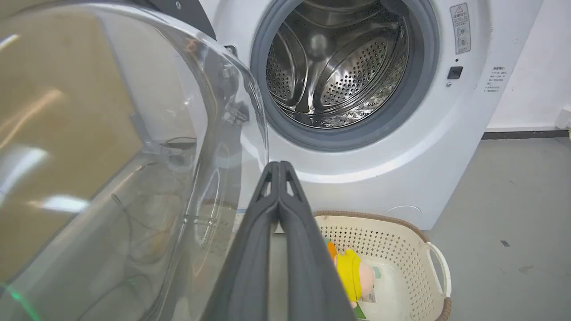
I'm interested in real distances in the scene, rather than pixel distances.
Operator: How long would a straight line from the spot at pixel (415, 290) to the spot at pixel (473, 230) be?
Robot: Just about 33.9 centimetres.
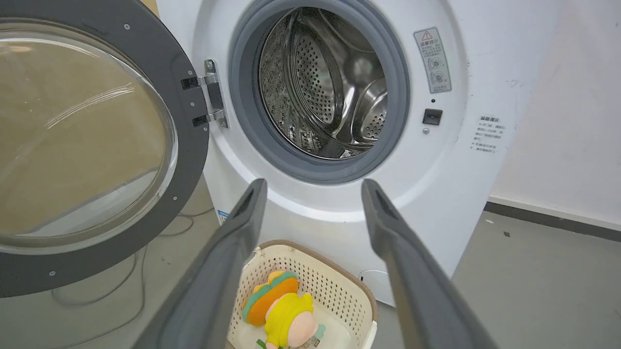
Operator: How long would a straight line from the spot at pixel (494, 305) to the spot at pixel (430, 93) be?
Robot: Just about 58.2 centimetres.
